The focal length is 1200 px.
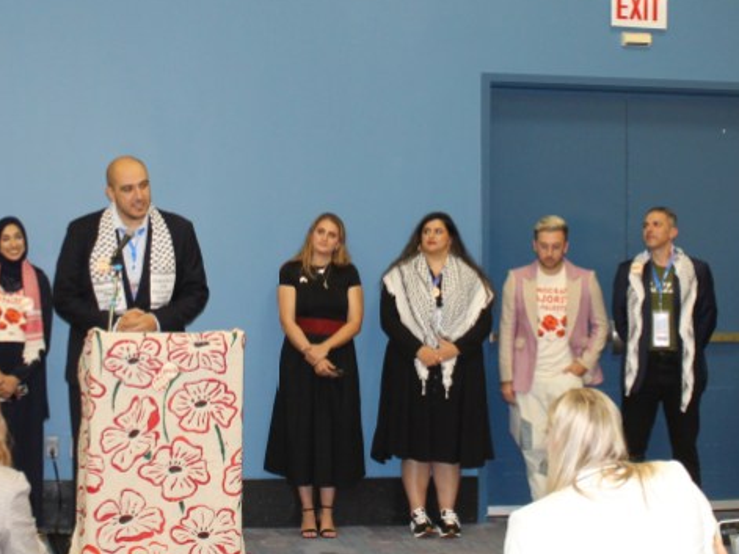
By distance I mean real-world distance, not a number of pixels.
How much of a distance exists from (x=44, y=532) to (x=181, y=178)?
6.07ft

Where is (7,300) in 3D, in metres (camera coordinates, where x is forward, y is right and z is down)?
(5.35, -1.65, 0.11)

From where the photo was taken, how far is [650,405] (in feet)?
19.9

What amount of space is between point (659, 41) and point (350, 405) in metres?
2.64

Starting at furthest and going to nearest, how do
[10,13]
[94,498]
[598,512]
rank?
[10,13] → [94,498] → [598,512]

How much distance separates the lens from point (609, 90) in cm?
662

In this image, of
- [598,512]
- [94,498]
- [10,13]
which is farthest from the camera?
[10,13]

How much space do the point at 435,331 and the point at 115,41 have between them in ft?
7.05

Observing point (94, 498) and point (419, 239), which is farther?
point (419, 239)

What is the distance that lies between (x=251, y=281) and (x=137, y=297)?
1.66 meters

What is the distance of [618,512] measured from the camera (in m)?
2.39

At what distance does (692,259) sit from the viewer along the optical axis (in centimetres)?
610

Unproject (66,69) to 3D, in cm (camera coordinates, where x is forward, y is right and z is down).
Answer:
(583, -151, -103)

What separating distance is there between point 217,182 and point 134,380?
6.93 feet

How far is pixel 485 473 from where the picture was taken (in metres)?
6.33

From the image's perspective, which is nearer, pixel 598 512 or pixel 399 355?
pixel 598 512

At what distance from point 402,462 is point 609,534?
12.3 ft

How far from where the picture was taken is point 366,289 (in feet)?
20.4

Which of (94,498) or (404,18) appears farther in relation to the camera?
(404,18)

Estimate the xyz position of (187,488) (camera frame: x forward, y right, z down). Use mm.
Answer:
(4106, -628, 731)

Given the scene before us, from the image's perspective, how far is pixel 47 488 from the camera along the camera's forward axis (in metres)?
5.75

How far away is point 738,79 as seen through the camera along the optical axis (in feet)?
22.0

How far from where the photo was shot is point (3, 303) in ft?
17.5
